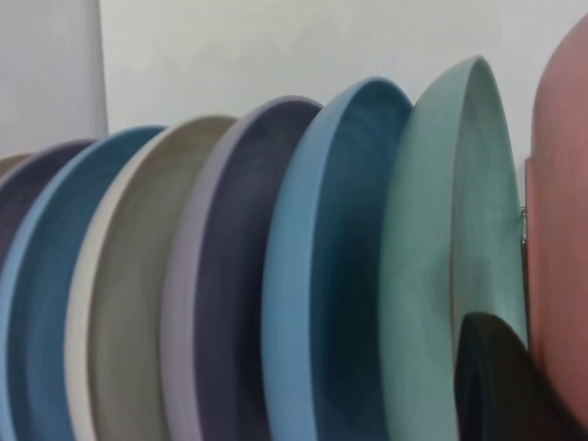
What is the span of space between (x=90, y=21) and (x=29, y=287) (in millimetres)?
315

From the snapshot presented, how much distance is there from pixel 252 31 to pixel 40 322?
0.267 m

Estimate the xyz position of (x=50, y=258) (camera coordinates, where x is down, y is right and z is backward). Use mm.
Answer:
(14, -91, -220)

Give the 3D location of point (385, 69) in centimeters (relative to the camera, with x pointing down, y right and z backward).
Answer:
(-9.5, 5.8, -36.8)

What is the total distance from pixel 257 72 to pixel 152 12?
10.2 centimetres

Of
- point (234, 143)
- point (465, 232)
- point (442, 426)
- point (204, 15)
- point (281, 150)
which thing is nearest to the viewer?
point (442, 426)

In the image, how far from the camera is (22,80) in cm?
47.5

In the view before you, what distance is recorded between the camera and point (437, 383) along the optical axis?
14.9 centimetres

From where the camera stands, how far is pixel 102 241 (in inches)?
7.97

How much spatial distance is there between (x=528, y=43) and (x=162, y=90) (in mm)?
252

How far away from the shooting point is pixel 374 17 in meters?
0.372

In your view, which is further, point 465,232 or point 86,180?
point 465,232

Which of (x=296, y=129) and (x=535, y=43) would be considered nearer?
(x=296, y=129)

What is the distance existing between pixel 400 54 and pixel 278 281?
241 mm

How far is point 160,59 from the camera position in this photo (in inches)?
17.19

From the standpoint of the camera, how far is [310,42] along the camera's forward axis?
39.1 cm

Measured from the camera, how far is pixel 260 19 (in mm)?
407

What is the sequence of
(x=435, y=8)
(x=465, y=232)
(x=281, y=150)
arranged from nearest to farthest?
(x=281, y=150), (x=465, y=232), (x=435, y=8)

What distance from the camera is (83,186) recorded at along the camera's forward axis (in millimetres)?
243

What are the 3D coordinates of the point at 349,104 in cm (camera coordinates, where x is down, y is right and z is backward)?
(-4.3, 2.0, -21.3)

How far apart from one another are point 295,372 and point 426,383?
0.115 feet

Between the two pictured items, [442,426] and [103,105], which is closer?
[442,426]

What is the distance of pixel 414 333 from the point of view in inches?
6.01
